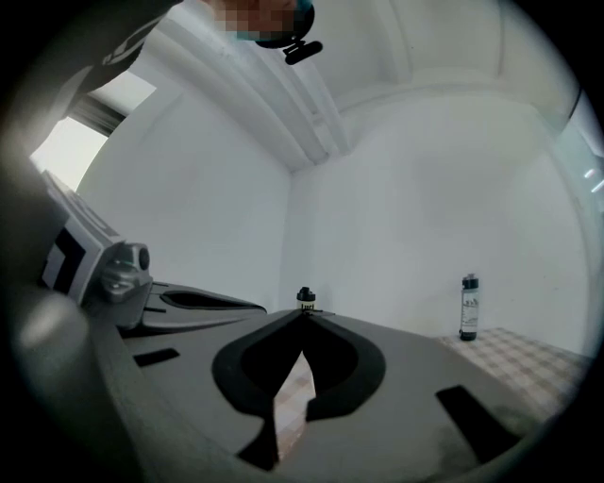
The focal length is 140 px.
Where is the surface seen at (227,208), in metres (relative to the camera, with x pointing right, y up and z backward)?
(-0.392, 0.154, -0.684)

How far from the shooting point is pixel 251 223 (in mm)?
798

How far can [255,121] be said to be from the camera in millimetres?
771

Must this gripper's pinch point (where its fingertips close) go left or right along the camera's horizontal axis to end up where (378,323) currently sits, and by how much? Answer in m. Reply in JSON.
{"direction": "right", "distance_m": 0.358}

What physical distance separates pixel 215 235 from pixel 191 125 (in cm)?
60.4

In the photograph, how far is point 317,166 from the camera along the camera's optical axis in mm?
1033

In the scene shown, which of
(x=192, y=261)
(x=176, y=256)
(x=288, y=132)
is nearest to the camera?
(x=176, y=256)

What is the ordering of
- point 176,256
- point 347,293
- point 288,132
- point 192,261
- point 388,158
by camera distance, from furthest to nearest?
point 288,132
point 388,158
point 347,293
point 192,261
point 176,256

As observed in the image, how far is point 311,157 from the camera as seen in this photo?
992 mm

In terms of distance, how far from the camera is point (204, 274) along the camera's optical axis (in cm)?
54.9

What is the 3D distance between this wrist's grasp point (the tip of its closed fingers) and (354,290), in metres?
0.649

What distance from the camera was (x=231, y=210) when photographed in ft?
2.302

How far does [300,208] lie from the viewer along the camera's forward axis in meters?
0.998

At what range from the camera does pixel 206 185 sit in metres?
0.591

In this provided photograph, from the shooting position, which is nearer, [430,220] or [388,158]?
[430,220]

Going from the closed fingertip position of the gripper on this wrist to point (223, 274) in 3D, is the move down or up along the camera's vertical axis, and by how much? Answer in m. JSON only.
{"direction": "down", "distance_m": 0.119}

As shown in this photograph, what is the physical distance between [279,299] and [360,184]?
88.6cm

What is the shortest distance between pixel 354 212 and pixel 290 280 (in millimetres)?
567

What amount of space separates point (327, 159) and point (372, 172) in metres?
0.381

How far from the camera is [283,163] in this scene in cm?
109.4

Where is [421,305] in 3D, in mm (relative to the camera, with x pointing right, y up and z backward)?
(518, -293, -482)

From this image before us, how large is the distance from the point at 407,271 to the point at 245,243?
2.705ft

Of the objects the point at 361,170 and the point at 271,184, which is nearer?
the point at 361,170

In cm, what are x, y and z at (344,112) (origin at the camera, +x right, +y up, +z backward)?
(40.0, 120.4, -106.7)

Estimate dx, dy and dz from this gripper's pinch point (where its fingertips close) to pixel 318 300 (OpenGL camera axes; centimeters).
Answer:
(9.2, -29.0, -63.8)

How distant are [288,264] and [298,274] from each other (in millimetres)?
104

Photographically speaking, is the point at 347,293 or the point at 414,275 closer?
the point at 414,275
